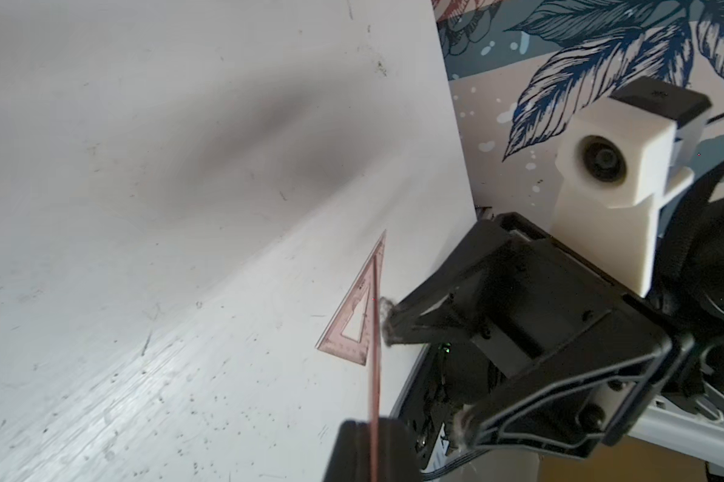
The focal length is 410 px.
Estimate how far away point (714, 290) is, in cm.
20.4
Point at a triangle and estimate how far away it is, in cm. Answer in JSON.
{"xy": [345, 339], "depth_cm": 33.4}
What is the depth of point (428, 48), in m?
0.536
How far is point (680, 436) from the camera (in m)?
0.367
